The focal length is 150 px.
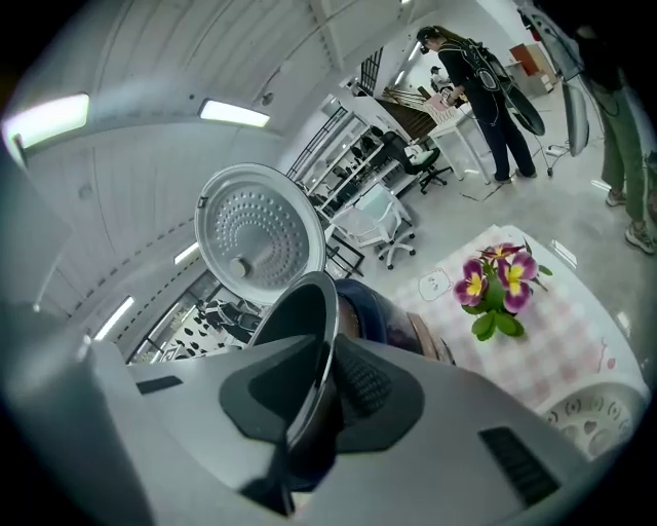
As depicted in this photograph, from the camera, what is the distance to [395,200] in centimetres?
166.1

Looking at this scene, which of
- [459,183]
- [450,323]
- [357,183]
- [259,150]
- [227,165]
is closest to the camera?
[450,323]

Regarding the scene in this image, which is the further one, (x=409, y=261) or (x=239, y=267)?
(x=409, y=261)

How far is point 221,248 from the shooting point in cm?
28.3

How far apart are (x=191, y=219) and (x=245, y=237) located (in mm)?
3410

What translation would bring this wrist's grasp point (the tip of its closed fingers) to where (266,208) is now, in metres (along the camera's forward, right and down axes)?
(0.128, -0.093, -0.138)

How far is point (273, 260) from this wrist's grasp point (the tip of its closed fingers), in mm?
205

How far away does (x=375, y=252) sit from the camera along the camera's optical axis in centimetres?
230.2

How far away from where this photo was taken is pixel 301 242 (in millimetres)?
255

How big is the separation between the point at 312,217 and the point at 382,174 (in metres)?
3.286

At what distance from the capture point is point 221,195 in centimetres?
22.5

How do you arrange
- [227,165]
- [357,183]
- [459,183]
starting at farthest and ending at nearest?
[357,183], [227,165], [459,183]

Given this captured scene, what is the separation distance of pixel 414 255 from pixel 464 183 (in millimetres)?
1251

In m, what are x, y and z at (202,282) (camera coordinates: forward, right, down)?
(3.798, -3.662, 0.624)

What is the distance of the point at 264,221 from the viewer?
0.246 metres

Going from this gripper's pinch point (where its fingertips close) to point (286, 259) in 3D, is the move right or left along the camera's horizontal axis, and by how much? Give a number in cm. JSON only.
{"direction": "left", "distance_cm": 6.7}

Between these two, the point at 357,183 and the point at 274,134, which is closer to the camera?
the point at 274,134

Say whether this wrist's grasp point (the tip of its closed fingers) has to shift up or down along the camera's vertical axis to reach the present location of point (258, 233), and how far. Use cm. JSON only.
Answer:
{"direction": "up", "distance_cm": 10.1}

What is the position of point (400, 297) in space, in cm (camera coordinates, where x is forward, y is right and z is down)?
(38.4, 19.4, 9.7)

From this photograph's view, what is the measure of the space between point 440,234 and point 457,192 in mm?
735

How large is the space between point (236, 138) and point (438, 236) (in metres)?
3.249

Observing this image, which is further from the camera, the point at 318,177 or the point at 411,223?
the point at 318,177

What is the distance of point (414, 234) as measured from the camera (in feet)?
5.807

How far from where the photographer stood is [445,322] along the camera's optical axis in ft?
0.816

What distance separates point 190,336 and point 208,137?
4.259 metres

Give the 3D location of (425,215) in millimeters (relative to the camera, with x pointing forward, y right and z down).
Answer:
(1832, 1305, -609)

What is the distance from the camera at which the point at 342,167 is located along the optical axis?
10.399 feet
